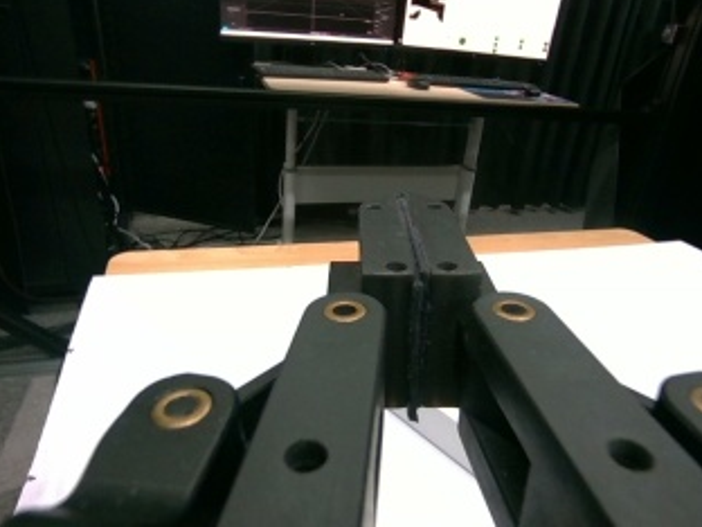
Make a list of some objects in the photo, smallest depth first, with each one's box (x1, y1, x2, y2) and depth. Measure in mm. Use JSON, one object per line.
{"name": "black keyboard", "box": [252, 63, 389, 81], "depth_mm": 1583}
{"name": "black keyboard", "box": [407, 74, 542, 97], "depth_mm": 1764}
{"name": "white desk", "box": [263, 77, 576, 243], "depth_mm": 2076}

